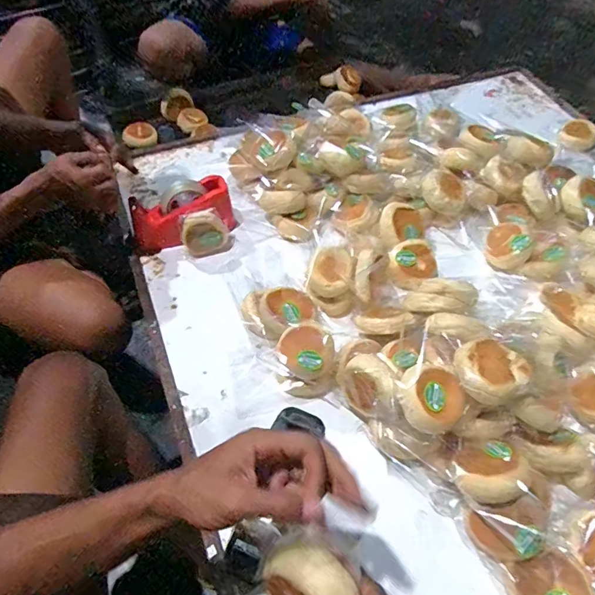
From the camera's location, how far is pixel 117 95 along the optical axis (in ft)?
4.16

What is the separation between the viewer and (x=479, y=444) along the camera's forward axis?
609 millimetres

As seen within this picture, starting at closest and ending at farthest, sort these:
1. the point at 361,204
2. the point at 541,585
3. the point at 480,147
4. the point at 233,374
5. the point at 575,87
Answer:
the point at 541,585 → the point at 233,374 → the point at 361,204 → the point at 480,147 → the point at 575,87

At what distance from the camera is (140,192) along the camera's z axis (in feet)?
3.30

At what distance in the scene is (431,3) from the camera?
5.439 ft

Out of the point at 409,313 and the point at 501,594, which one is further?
the point at 409,313

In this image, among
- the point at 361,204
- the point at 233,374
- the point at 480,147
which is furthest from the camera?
the point at 480,147

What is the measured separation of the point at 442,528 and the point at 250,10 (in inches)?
58.87

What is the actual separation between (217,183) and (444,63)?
4.265 ft

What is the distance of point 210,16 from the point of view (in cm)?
133.7

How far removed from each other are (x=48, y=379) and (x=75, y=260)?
1.326 ft

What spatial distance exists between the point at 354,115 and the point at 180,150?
0.43 m

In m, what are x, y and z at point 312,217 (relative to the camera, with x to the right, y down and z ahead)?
(0.029, -0.159, 0.904)

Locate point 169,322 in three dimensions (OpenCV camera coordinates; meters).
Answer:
(-0.232, 0.046, 0.788)

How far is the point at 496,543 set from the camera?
55.9 centimetres

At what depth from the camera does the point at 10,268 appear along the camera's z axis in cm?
75.1

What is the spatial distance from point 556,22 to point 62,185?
165.5 cm

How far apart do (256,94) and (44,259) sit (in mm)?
1058

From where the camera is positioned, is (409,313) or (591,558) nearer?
(591,558)

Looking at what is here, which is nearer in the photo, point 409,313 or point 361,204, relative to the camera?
point 409,313

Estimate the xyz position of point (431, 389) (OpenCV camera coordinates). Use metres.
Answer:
(0.173, 0.120, 0.580)

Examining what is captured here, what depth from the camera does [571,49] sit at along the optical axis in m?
1.56

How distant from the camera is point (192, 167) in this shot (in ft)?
3.37
